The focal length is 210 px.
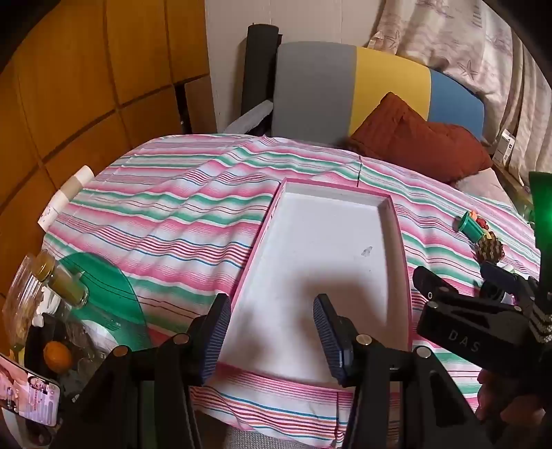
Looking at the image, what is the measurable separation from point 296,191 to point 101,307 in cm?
36.7

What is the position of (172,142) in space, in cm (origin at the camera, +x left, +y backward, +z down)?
(31.3, -56.4, -31.1)

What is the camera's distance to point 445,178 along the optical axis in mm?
467

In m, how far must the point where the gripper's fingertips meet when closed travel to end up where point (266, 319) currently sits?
0.104

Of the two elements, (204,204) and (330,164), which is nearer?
(204,204)

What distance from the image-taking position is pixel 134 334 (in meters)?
0.205

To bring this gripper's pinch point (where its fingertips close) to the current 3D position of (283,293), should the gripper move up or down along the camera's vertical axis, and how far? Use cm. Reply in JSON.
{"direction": "down", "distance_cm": 2.6}

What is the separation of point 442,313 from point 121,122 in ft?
3.291

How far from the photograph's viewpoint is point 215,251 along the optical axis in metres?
0.289

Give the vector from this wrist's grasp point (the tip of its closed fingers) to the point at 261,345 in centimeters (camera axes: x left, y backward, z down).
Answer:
(1.0, -7.1, 7.3)

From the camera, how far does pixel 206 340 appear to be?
7.8 cm

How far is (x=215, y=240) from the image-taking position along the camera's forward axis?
301 mm

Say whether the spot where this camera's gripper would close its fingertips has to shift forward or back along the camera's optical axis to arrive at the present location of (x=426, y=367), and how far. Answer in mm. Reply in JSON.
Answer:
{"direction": "back", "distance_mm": 78}

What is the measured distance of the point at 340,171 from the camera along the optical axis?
39.4 cm

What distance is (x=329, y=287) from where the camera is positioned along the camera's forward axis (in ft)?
0.798

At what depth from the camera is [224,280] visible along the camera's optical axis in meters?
0.241

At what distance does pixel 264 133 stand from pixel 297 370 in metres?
1.112

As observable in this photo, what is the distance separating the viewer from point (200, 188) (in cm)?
38.7

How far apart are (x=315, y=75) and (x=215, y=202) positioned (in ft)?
2.756

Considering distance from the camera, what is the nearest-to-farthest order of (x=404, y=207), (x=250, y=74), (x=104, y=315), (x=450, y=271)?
(x=104, y=315) < (x=450, y=271) < (x=404, y=207) < (x=250, y=74)

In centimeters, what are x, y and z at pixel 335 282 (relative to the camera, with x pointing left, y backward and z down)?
(-7.8, -24.8, 5.0)

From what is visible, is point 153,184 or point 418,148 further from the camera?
point 418,148

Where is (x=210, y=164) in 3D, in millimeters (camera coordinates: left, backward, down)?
(131, -420, -164)

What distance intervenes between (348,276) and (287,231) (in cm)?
11.0

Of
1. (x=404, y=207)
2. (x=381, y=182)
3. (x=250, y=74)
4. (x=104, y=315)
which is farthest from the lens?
(x=250, y=74)

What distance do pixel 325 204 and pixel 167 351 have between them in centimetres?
32.1

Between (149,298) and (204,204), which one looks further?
(204,204)
